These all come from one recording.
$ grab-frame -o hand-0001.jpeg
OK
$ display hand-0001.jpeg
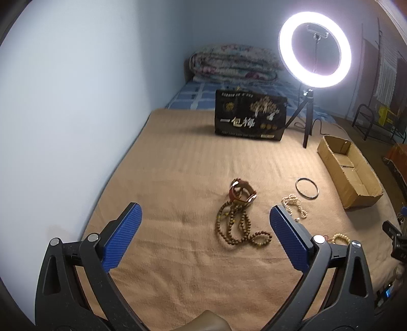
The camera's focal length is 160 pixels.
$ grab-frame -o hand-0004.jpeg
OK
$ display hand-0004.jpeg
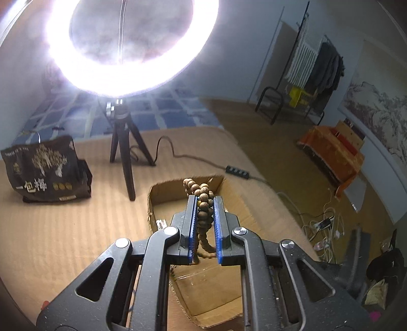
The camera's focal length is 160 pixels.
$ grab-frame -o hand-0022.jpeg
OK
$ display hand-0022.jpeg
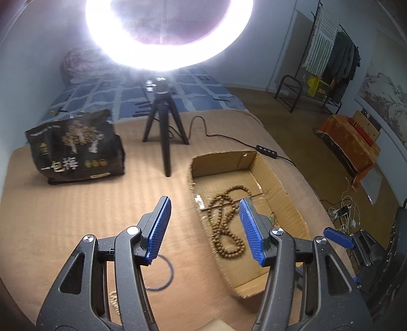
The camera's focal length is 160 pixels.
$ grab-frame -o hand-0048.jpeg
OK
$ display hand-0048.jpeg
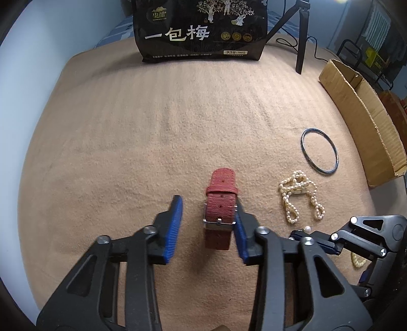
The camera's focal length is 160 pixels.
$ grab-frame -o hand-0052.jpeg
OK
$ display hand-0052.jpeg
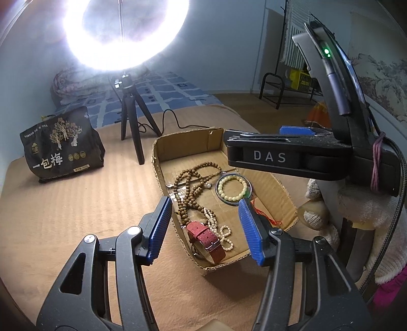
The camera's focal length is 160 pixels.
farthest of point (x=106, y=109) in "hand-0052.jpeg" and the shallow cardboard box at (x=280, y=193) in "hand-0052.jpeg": point (x=106, y=109) in "hand-0052.jpeg"
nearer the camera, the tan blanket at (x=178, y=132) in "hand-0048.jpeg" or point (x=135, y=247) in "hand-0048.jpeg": point (x=135, y=247) in "hand-0048.jpeg"
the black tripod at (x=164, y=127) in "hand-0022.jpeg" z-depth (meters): 0.296
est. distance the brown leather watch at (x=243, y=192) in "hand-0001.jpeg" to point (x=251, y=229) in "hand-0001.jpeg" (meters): 0.091
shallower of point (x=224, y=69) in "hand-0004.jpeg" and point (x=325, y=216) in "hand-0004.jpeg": point (x=325, y=216) in "hand-0004.jpeg"
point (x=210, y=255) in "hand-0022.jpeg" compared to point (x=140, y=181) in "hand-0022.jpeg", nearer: point (x=210, y=255) in "hand-0022.jpeg"
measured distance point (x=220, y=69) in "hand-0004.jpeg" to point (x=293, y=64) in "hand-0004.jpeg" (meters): 0.853
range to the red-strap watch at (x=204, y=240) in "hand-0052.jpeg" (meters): 0.162
